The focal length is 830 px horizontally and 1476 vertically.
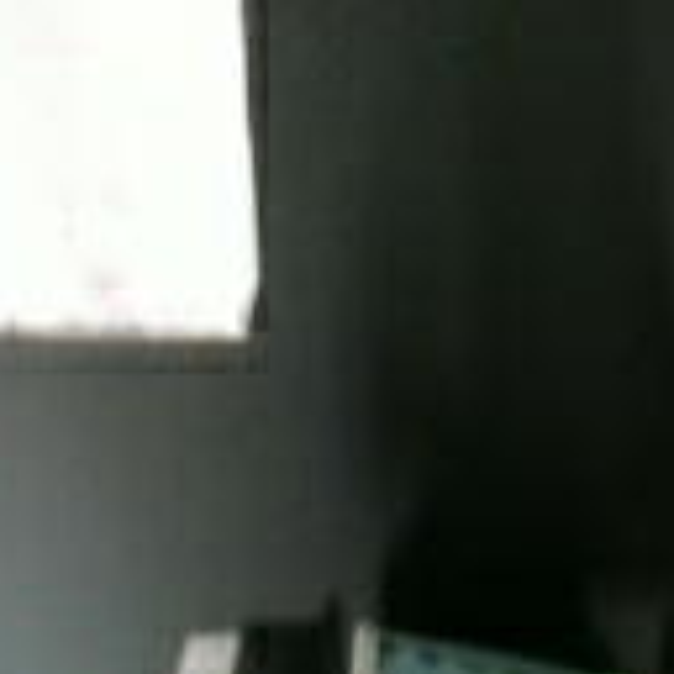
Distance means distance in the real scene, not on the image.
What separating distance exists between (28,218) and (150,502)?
2.2cm

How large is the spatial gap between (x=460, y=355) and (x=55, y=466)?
0.047 meters

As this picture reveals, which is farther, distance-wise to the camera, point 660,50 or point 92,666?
point 92,666

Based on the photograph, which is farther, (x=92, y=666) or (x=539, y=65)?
(x=92, y=666)

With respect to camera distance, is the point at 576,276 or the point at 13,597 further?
the point at 13,597

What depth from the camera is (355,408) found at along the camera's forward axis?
94 millimetres

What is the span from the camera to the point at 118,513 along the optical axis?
3.97 inches

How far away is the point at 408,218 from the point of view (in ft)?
0.286

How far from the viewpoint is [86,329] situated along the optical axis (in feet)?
0.314

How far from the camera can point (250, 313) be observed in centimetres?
9.2

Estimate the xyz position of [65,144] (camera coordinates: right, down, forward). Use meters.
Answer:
(-0.028, -0.011, 0.091)

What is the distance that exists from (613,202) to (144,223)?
0.049m

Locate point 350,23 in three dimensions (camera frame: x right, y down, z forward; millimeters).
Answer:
(1, -18, 83)

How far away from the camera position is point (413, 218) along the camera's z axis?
87 millimetres

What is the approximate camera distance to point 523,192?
0.085m

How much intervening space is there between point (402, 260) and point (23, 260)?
0.041 m

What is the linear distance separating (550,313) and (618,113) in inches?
0.56

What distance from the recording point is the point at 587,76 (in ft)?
0.264

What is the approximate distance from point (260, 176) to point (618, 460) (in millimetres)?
43

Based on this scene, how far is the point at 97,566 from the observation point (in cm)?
10.3

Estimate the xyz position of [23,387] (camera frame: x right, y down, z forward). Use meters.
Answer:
(-0.035, 0.003, 0.099)
